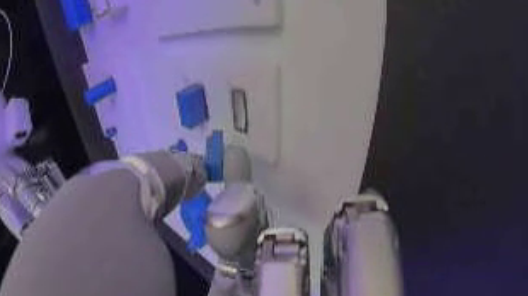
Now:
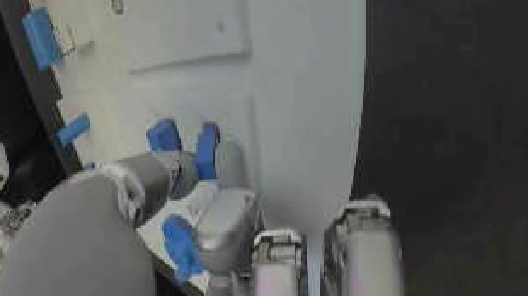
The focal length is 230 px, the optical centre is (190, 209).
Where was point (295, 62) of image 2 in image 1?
[321, 41]
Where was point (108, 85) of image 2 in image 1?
[138, 50]
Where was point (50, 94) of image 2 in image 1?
[76, 57]
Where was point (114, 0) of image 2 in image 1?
out of view
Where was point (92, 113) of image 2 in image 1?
[119, 77]
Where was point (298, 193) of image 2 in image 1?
[315, 167]
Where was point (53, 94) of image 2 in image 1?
[79, 57]
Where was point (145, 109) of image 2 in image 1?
[174, 74]
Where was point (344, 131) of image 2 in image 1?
[362, 112]
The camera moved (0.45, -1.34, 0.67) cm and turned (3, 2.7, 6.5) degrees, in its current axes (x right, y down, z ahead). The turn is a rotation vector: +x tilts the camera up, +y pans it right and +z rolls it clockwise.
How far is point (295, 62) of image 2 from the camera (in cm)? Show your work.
In image 1: (321, 41)
Lens distortion: too large to triangulate
Depth by eye ≈ 8.5 cm
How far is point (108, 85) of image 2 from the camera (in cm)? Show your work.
In image 1: (138, 50)
Lens distortion: too large to triangulate
Depth by eye ≈ 19.5 cm
